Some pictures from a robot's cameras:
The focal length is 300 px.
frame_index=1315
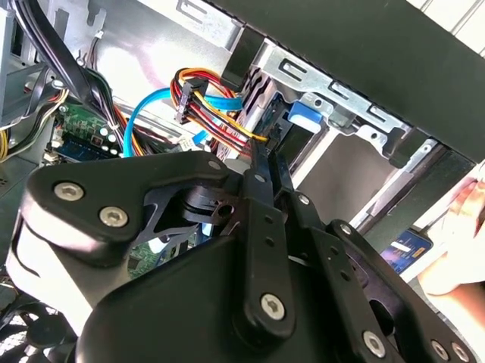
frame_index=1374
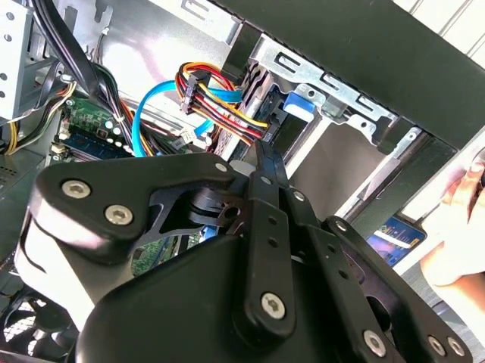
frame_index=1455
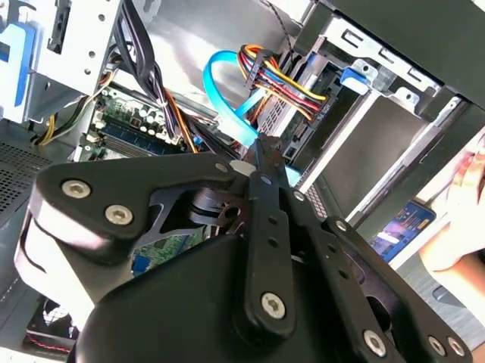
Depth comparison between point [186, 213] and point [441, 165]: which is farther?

point [441, 165]

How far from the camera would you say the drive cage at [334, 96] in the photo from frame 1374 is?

148 millimeters

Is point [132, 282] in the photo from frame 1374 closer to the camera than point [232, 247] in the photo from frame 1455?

yes

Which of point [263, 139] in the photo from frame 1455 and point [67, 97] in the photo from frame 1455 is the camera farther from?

point [67, 97] in the photo from frame 1455

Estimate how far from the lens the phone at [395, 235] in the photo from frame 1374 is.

409 millimeters

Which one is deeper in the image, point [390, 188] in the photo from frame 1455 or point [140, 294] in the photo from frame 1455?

point [390, 188] in the photo from frame 1455

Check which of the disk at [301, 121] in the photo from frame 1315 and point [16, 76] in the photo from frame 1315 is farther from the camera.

point [16, 76] in the photo from frame 1315

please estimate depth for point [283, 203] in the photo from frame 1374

122 millimeters

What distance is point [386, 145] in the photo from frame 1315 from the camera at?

155 millimeters

